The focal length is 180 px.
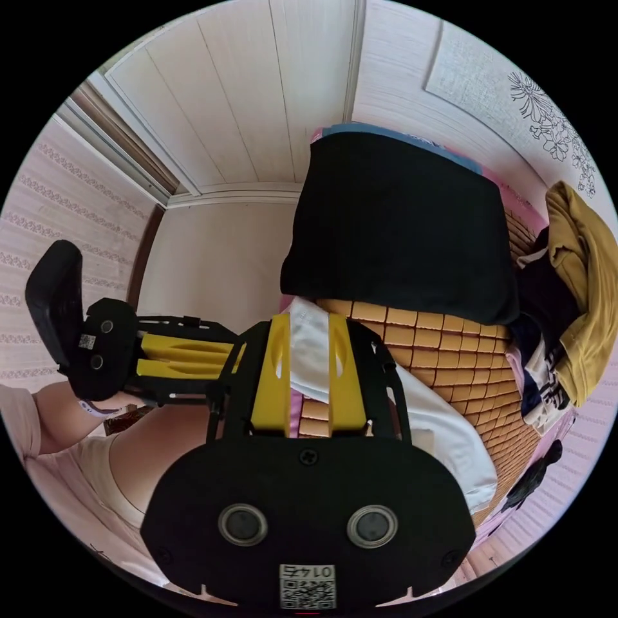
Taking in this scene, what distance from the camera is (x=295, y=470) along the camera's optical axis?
0.040m

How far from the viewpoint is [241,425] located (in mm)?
56

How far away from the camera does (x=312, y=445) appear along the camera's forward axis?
0.152ft

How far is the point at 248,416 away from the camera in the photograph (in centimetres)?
6.0

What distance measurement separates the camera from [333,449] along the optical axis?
45mm

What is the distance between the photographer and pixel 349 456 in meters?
0.043

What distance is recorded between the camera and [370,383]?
2.84 inches

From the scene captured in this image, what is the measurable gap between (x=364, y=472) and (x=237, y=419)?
1.85 inches

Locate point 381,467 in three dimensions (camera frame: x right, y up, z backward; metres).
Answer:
(0.022, -0.044, -0.039)

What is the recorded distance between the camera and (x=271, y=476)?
1.50 inches

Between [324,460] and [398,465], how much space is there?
23mm

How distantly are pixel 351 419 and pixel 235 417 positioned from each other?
0.043 meters

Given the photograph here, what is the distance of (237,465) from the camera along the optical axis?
1.57 inches

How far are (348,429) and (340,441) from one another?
0.011m

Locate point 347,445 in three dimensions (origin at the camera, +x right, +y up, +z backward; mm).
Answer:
(12, -40, -46)

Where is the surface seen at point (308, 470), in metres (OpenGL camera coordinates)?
(0.001, -0.044, -0.040)
